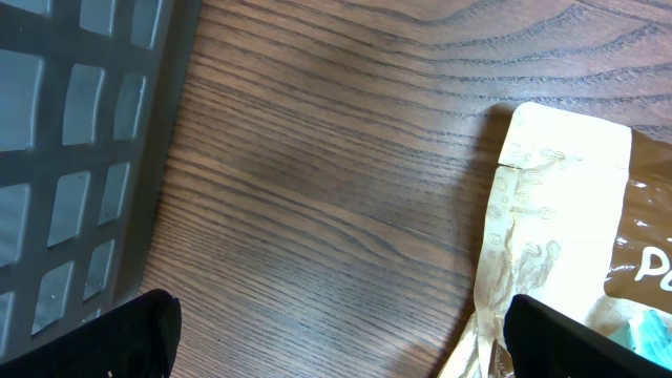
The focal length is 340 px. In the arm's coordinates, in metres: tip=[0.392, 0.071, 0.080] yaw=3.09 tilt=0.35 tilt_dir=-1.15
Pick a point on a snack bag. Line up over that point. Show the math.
Snack bag: pixel (578, 248)
Where the gripper would land: (362, 231)
Offset right in the image ≈ 0.082 m
Offset up in the image ≈ 0.010 m (measured parallel to the ground, though from here the point appears below the landing spot)
Image right, in the arm's axes = (cos(yaw), sin(yaw)) = (cos(3.09), sin(3.09)) = (-0.999, 0.052)
Image up, in the arm's axes = (-sin(yaw), cos(yaw)) = (-0.052, -0.999)
Move = offset right * image right + offset up * image up = 0.082 * (-0.999, 0.052) + 0.010 * (-0.052, -0.999) = (-0.082, -0.006) m
Target = tip + move = (0.392, 0.071) + (-0.082, -0.006) = (0.310, 0.065) m
Length of the move = sqrt((-0.082)^2 + (-0.006)^2) = 0.082 m
Lined up before the move (within 0.02 m)? 0.082 >= 0.02, so no
